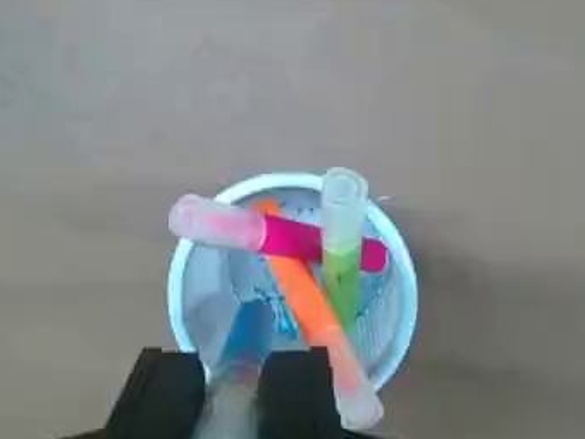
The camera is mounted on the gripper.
measured depth of the surface at (566, 303) - 13.0 inches
estimated depth of the surface at (238, 83) - 13.1 inches
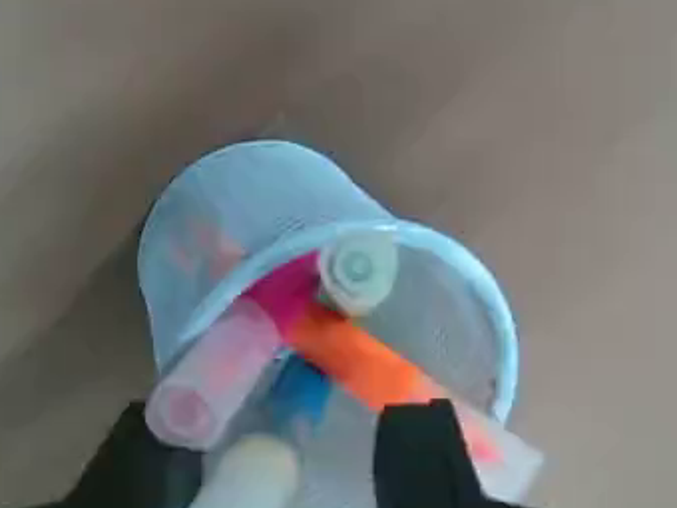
measured depth of the surface at (419, 46) - 10.2 inches
estimated depth of the surface at (532, 257) - 12.1 inches
